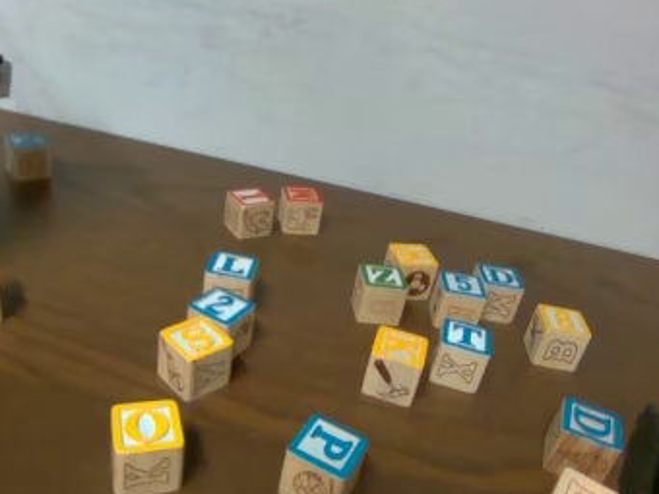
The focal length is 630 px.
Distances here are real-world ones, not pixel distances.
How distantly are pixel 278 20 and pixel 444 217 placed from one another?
0.237 meters

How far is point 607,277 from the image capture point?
1.838 ft

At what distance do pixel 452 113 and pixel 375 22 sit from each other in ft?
0.350

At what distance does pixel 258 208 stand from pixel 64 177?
7.20 inches

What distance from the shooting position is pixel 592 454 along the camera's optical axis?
0.322 meters

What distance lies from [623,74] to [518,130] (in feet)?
0.307

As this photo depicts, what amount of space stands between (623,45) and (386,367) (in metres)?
0.363

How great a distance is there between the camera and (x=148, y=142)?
0.637m

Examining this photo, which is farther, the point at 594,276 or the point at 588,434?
the point at 594,276

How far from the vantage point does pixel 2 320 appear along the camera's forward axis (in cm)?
36.0

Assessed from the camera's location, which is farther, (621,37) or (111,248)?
(621,37)

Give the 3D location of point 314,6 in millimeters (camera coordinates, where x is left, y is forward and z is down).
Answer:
(13, 559, -210)

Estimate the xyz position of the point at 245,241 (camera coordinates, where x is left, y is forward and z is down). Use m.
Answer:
(0.067, 0.496, -0.004)

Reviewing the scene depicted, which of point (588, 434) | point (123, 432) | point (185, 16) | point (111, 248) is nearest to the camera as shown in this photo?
point (123, 432)

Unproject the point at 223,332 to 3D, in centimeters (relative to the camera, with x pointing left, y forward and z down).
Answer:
(5.9, 34.4, 4.7)

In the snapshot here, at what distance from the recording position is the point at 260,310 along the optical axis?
41.8 centimetres

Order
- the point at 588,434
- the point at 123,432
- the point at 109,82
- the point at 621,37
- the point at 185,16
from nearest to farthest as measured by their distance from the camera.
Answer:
the point at 123,432, the point at 588,434, the point at 621,37, the point at 185,16, the point at 109,82

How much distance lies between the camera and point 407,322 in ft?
1.442

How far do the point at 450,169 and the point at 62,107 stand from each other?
15.62 inches

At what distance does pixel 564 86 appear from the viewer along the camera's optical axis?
1.826 feet

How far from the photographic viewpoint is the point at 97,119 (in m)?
0.640

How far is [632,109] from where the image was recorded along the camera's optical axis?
55.7 centimetres
